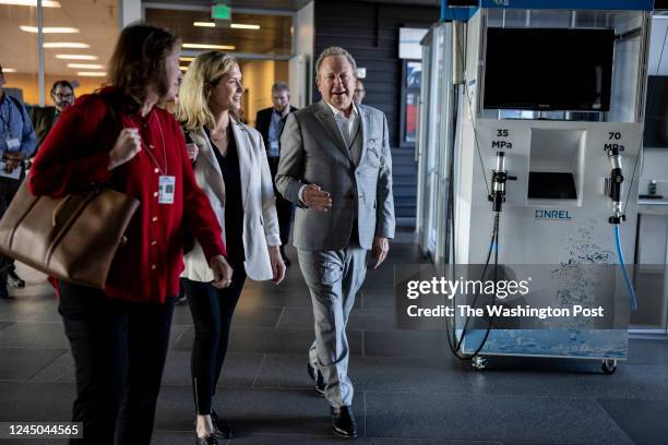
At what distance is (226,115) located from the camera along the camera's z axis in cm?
262

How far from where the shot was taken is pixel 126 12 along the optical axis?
9.04 metres

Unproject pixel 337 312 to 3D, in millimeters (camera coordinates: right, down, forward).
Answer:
(16, 385, 2893)

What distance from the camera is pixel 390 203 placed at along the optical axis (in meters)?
3.05

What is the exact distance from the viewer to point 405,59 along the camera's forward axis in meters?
9.68

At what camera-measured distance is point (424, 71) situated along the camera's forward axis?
7.25 meters

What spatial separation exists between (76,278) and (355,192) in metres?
1.41

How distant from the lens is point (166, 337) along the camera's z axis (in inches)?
79.7

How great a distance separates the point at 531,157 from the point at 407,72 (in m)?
6.26

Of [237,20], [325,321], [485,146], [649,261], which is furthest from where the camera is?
[237,20]

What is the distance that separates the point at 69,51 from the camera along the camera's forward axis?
927 centimetres

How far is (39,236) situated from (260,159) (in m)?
1.15

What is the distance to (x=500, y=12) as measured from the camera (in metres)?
4.01

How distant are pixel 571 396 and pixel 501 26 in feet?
6.93

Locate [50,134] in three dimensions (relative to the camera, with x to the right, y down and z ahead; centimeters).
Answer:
(-73, -23, 176)

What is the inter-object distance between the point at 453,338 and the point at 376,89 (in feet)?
20.7

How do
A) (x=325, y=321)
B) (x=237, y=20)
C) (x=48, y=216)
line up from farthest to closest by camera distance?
(x=237, y=20) > (x=325, y=321) > (x=48, y=216)

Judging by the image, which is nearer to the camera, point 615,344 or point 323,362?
point 323,362

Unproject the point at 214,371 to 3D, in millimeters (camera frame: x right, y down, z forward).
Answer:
(-471, 587, 2670)

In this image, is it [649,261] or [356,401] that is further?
[649,261]

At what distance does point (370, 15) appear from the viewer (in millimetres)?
9586

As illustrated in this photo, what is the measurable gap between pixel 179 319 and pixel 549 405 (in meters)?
2.49

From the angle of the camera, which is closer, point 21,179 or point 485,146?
point 485,146
